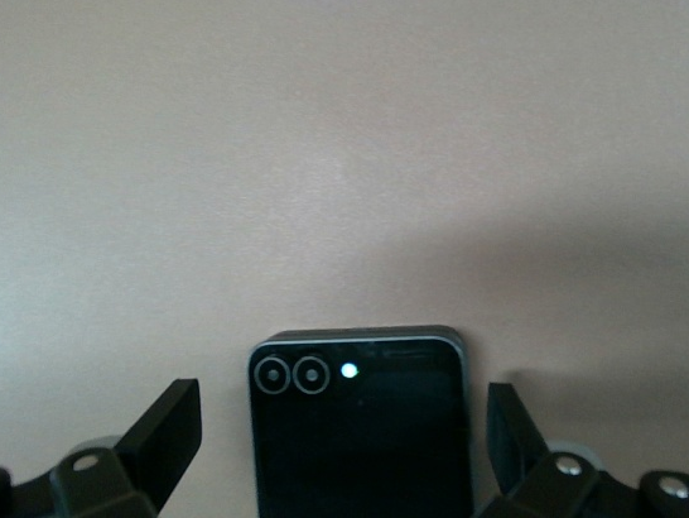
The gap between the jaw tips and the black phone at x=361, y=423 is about 1.1cm.
